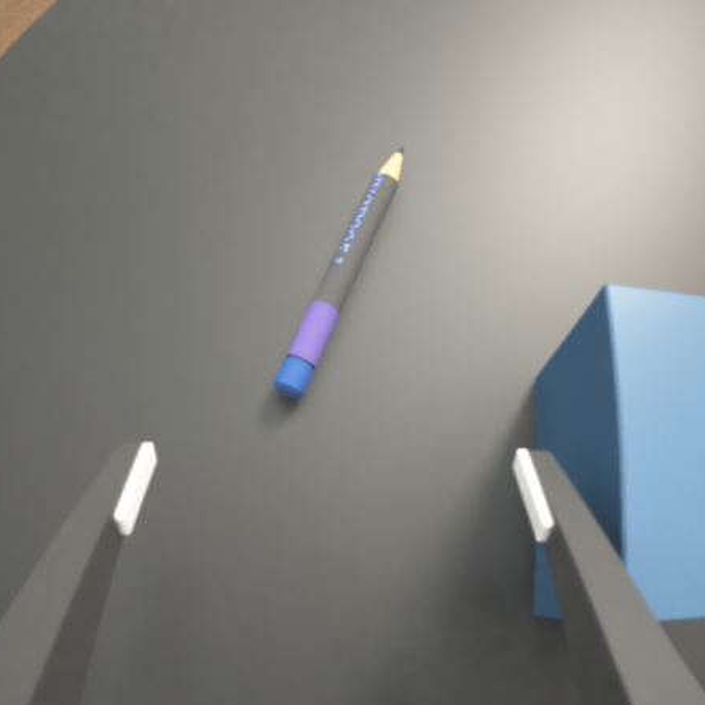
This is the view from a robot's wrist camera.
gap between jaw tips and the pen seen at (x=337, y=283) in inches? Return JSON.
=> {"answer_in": 2.6}
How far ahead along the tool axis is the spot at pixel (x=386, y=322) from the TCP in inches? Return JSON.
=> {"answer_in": 2.5}
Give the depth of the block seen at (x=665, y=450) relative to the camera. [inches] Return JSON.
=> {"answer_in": 3.7}
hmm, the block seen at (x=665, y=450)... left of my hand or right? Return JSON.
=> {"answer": "right"}
